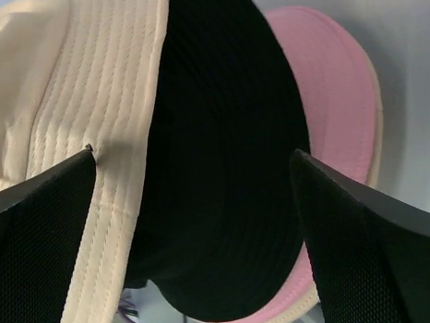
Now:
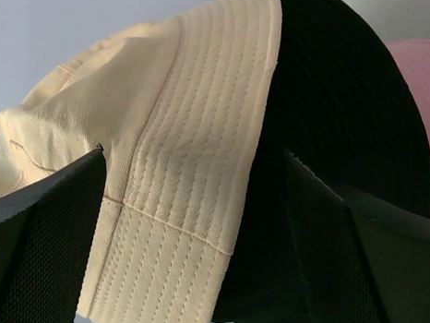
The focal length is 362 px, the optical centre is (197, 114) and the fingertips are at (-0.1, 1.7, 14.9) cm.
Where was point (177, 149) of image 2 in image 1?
[76, 124]
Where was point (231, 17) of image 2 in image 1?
out of view
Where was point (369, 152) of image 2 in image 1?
[255, 110]
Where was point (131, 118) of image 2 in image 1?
[25, 97]
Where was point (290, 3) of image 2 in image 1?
out of view
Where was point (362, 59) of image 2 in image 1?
[244, 28]
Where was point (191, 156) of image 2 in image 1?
[91, 129]
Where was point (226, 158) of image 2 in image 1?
[125, 127]
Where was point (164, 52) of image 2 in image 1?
[54, 27]
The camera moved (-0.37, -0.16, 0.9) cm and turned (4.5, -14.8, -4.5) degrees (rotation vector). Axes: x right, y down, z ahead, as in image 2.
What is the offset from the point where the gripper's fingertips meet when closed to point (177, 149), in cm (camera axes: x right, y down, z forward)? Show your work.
In image 1: (76, 124)
Lens distortion: small
With the camera's turn undone = (76, 124) rotated by (-4.5, 14.8, 4.5) degrees = (172, 146)
Disparity in x = 172 - 177 = -5 px, too small to triangulate
Depth by eye ~ 16.4 cm
Right of the camera = (x - centre x) * depth / focal length = (177 - 197) * 16.4 / 362 = -0.9 cm
Down from the camera = (y - centre y) * depth / focal length = (149 - 114) * 16.4 / 362 = 1.6 cm
From the fingertips = (right, down, depth) - fingertips = (-0.9, 1.6, 16.4) - (-0.1, 1.7, 14.9) = (-0.8, -0.1, 1.5) cm
Is that point where the fingertips would close? maybe
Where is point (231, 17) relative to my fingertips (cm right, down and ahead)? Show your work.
In image 1: out of view, so can't triangulate
Depth by eye ~ 19.2 cm
Right of the camera = (x - centre x) * depth / focal length = (231 - 197) * 19.2 / 362 = 1.8 cm
Down from the camera = (y - centre y) * depth / focal length = (17 - 114) * 19.2 / 362 = -5.1 cm
From the fingertips = (right, down, depth) - fingertips = (1.8, -5.1, 19.2) - (-0.1, 1.7, 14.9) = (1.9, -6.8, 4.3) cm
Is that point where the fingertips would close? no
